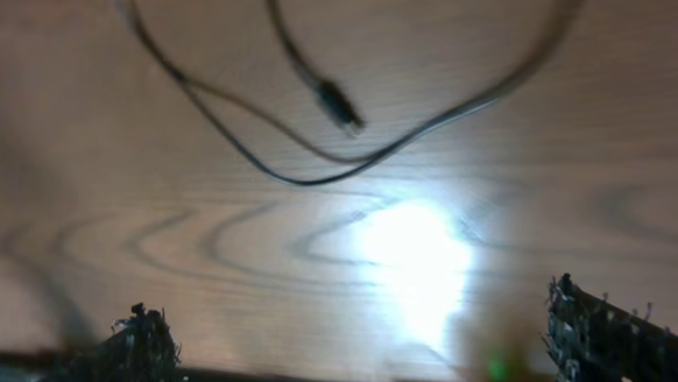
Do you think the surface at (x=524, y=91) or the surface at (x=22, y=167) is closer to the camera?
surface at (x=524, y=91)
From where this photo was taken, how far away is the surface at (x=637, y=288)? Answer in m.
0.268
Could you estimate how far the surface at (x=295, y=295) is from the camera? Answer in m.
0.362
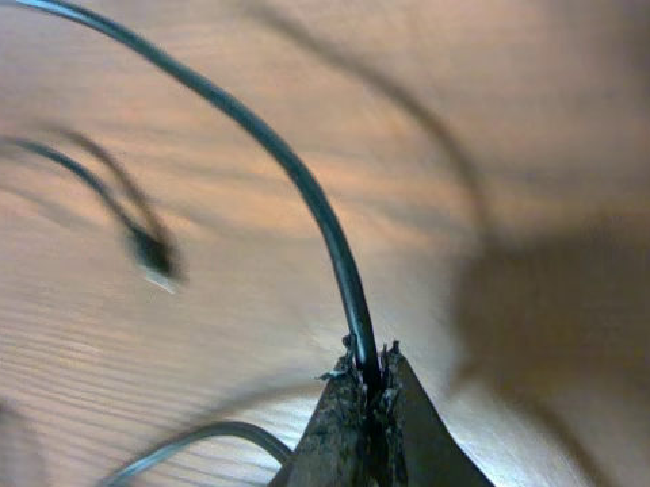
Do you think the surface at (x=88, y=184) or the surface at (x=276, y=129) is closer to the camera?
surface at (x=276, y=129)
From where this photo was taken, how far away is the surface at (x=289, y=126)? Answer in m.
0.176
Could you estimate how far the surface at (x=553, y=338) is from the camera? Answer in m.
0.126
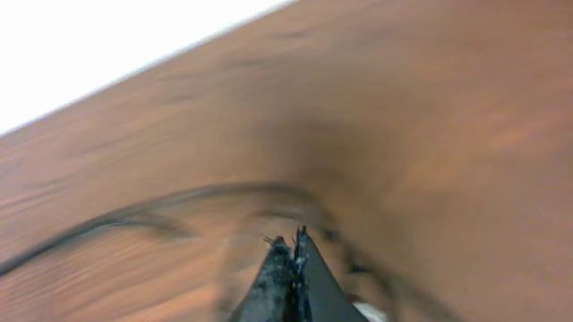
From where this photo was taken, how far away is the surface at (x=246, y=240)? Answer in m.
0.285
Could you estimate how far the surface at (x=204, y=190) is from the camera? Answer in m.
0.317
